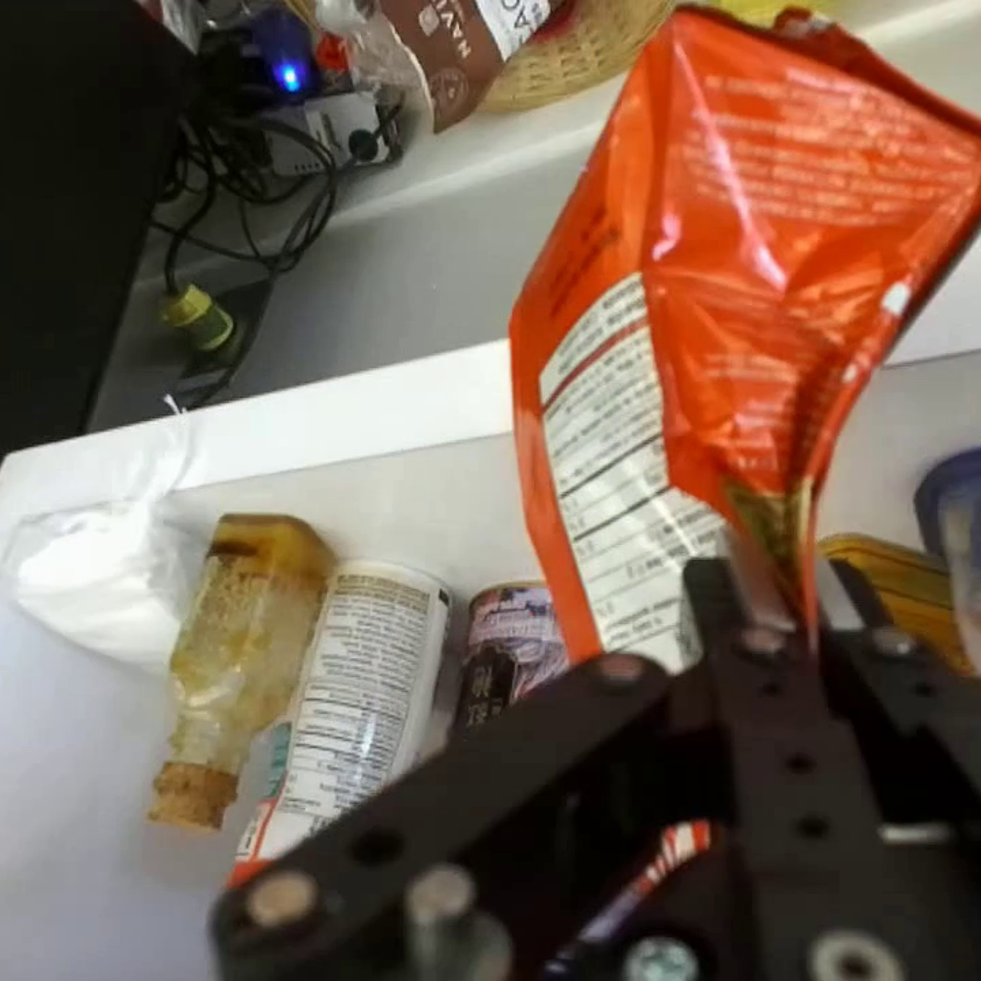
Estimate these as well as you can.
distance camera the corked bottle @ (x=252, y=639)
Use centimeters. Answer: About 37.7 cm
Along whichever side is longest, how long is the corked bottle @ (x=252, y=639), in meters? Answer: About 0.119 m
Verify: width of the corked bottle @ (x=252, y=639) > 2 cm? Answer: Yes
